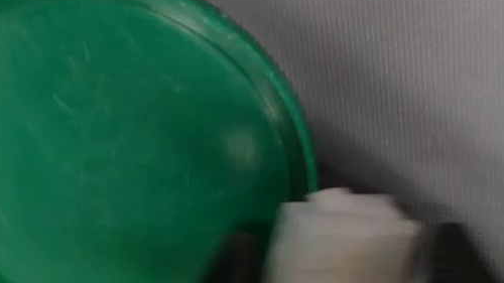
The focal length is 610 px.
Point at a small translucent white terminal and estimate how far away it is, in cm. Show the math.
Location: (342, 249)
Edges: (272, 249), (400, 281)
Size in pixels = √((400 - 272)² + (281 - 249)²) = 132 px
Actual size ≈ 2.5 cm
Distance = focal length · actual size / size in pixels = 610 · 2.5 / 132 = 11.6 cm
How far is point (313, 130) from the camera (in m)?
0.126
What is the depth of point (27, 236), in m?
0.137
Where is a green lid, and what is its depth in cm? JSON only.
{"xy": [151, 136], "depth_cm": 12.7}
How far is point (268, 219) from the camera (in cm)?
13.0
